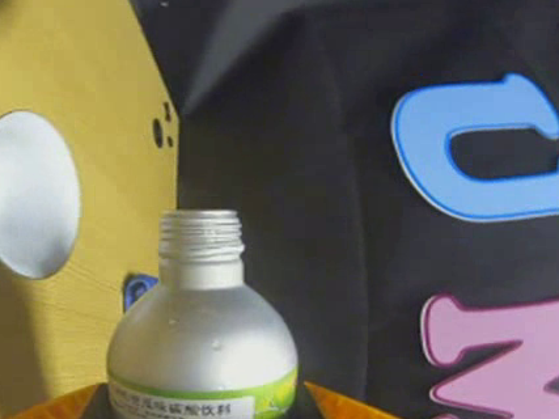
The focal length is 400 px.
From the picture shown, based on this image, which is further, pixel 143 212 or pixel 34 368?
pixel 143 212

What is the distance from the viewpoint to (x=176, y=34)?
636mm

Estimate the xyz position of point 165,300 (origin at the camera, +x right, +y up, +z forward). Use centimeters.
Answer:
(-3.4, -3.1, 11.5)

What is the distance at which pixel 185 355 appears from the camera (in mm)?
102

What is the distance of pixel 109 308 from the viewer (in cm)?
32.9

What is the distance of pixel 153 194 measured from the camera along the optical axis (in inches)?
20.04

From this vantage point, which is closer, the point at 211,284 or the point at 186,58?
the point at 211,284

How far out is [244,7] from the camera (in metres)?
0.61

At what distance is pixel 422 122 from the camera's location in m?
0.56

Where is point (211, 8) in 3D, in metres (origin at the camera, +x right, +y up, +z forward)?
(-0.097, 0.416, 0.613)

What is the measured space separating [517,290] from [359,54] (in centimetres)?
49.2

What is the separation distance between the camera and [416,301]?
1.552 feet

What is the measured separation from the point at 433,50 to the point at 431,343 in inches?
21.66

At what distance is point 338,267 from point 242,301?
0.40 m

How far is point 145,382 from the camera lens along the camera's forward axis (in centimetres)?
10.0

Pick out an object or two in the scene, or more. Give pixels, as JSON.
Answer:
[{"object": "open teacup", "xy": [11, 195]}]

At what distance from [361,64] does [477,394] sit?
604 mm

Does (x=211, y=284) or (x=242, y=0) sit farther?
(x=242, y=0)
